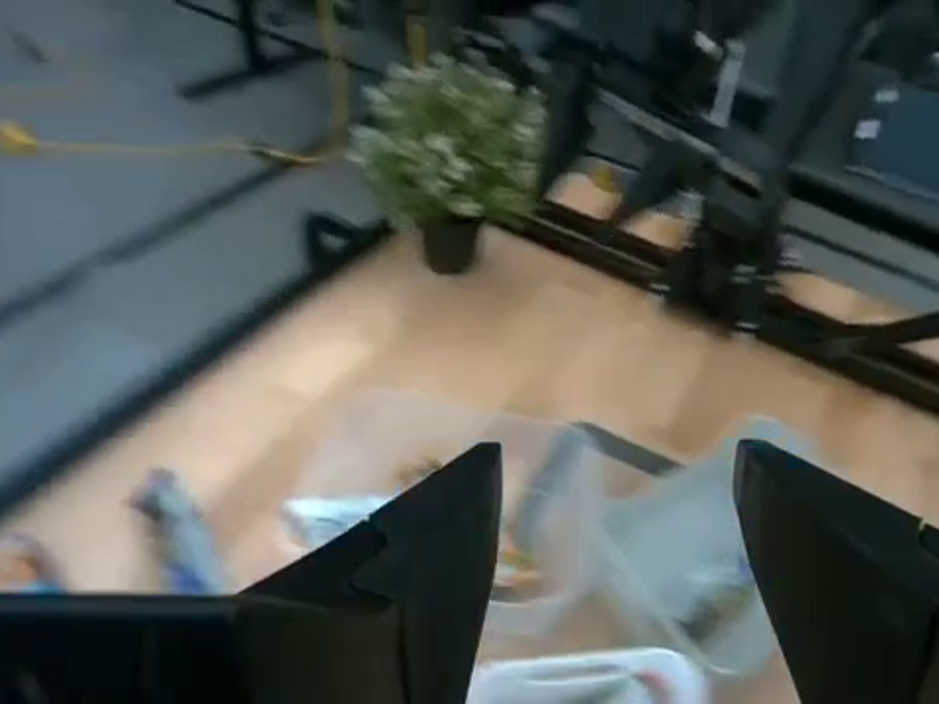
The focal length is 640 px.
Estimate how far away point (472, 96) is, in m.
0.586
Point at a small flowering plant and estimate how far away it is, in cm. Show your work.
Location: (447, 149)
Opposite edges: (435, 222), (457, 63)
Span in pixels = √((457 - 435)² + (222 - 63)²) = 161 px
Physical span ≈ 15.1 cm
Depth = focal length · physical span / span in pixels = 640 · 15.1 / 161 = 60.0 cm
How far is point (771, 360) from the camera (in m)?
0.708
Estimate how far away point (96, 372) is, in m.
1.598
